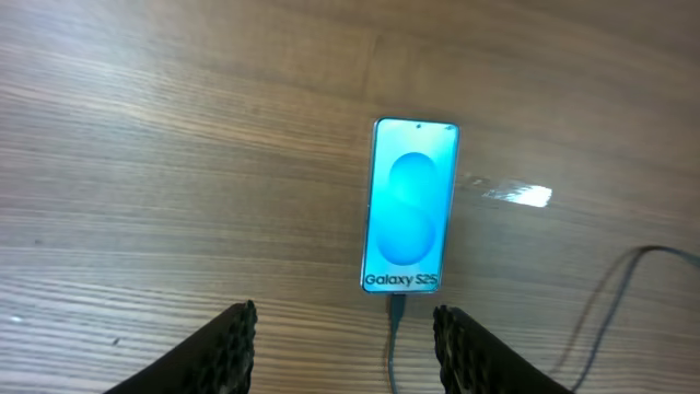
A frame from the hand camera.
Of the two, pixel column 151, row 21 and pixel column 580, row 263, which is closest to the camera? pixel column 151, row 21
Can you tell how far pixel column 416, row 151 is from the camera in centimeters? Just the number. 28.1
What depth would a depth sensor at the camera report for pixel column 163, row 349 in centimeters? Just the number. 28.0
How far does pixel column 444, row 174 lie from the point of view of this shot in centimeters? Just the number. 29.0
